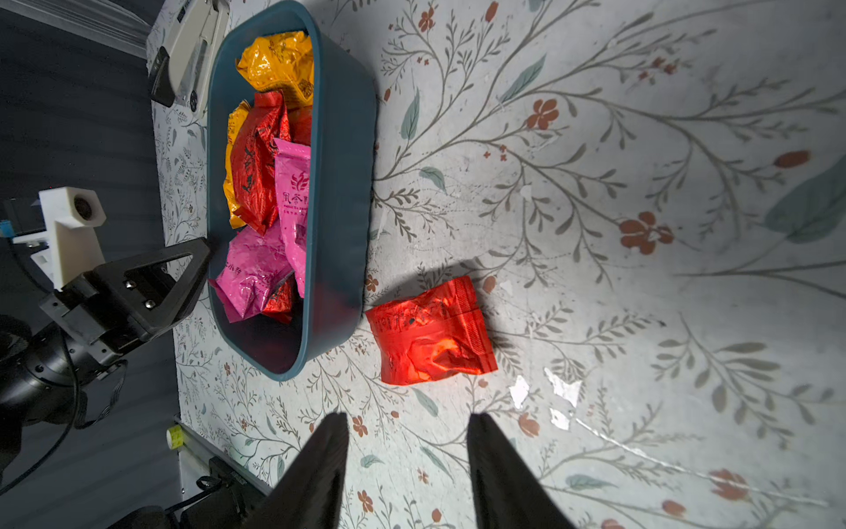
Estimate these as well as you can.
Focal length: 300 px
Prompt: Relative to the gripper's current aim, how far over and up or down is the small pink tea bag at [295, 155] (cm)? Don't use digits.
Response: nine centimetres left, five centimetres up

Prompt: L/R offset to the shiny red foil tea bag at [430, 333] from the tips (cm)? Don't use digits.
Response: one centimetre right

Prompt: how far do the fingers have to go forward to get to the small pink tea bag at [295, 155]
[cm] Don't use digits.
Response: seventeen centimetres

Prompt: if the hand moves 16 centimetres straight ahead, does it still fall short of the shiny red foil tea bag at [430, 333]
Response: no

